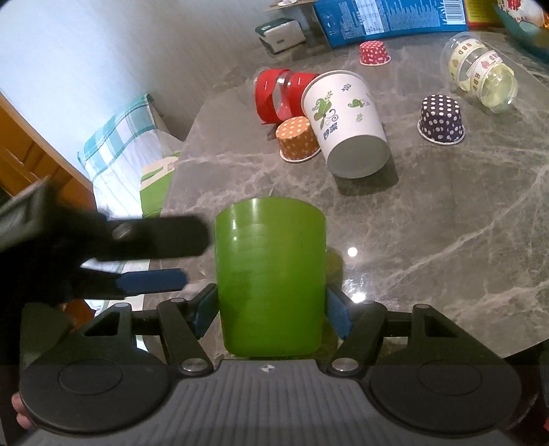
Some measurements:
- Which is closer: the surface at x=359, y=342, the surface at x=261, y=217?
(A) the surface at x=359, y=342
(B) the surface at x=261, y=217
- (A) the surface at x=359, y=342
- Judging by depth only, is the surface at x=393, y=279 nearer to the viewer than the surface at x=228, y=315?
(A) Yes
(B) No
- (B) No
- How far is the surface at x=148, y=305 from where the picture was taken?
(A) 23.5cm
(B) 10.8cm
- (A) 23.5cm
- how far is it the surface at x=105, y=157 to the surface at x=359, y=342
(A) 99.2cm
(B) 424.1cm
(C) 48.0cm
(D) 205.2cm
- (A) 99.2cm
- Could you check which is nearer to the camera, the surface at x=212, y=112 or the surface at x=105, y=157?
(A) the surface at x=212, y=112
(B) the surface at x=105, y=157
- (A) the surface at x=212, y=112
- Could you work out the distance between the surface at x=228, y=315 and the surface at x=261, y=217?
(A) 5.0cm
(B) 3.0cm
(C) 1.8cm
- (A) 5.0cm
